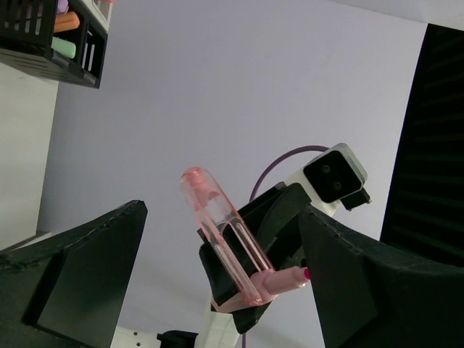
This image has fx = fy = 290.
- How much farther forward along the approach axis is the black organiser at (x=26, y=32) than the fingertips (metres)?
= 0.297
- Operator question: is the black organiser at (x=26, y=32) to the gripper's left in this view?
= yes
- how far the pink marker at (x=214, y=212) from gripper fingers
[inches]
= 0.2
